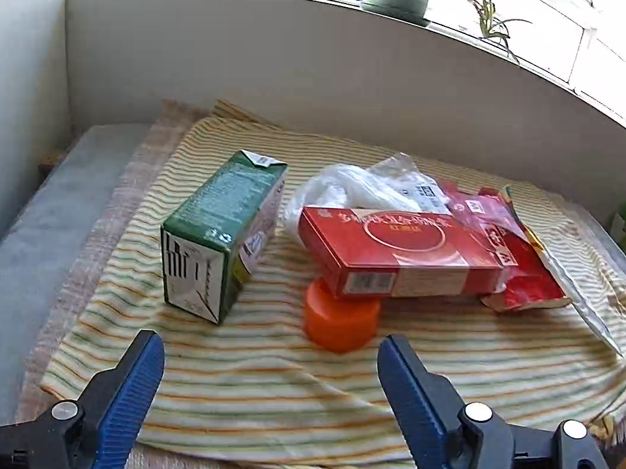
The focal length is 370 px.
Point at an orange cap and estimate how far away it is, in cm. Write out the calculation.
Pixel: (340, 322)
Edges: (324, 349), (346, 298)
Size in the image = sqrt((346 - 324)^2 + (349 - 298)^2) = 56 px
Real size ≈ 3.3 cm
Depth = focal length * real size / size in the image = 370 * 3.3 / 56 = 21.8 cm
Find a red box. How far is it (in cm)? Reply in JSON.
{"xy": [397, 249], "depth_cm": 21.7}
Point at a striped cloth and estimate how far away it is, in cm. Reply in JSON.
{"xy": [242, 402], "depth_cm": 18.3}
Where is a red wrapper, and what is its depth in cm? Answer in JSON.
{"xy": [524, 269], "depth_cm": 25.2}
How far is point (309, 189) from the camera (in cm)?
29.9
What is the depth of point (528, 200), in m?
0.447
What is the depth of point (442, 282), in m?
0.213
